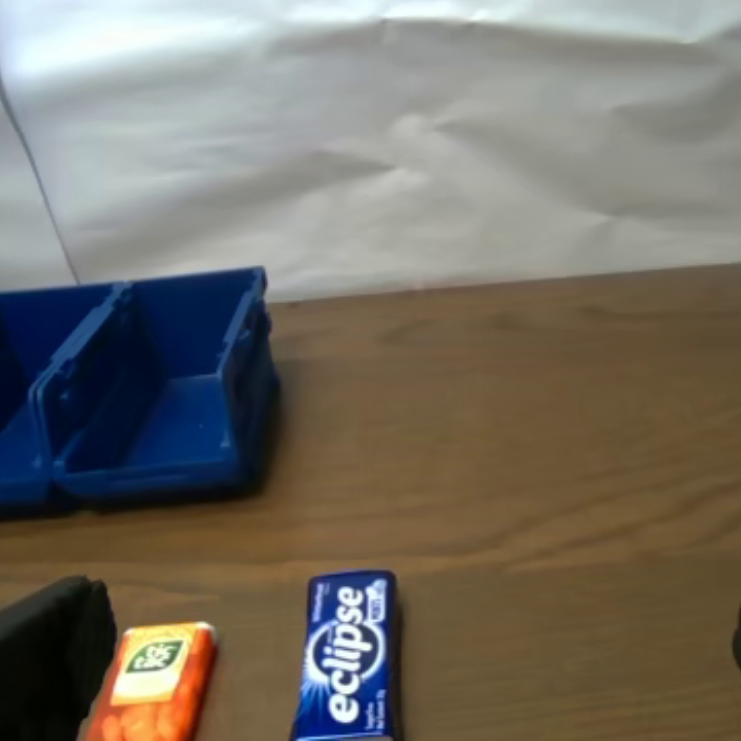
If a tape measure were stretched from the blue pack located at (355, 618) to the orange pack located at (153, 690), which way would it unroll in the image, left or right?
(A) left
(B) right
(A) left

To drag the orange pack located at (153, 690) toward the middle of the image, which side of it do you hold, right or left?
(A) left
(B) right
(B) right

